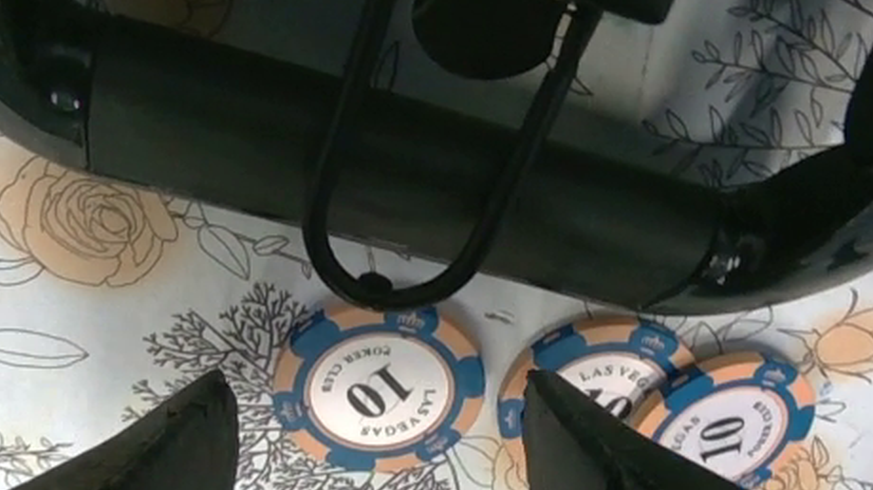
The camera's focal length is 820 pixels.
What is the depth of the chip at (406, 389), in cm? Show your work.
Physical size ≈ 3.9 cm
Edge pixels: (273, 384), (482, 393)
Size in pixels = √((482 − 273)² + (393 − 384)²) = 209 px
Distance from the camera = focal length × physical size ÷ size in pixels = 820 × 3.9 ÷ 209 = 15.3 cm
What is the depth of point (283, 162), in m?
0.11
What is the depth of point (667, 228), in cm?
11.7
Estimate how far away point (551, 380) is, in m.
0.13
